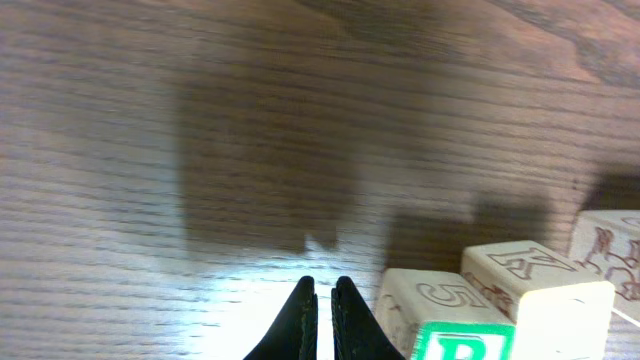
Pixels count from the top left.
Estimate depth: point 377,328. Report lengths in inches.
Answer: 2.5 inches.
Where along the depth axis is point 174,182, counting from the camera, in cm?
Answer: 9.7 centimetres.
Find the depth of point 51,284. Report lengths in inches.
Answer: 3.9 inches.
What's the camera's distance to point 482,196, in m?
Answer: 0.114 metres.
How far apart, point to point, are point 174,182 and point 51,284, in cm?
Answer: 5.0 centimetres.
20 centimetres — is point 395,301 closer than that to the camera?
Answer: Yep.
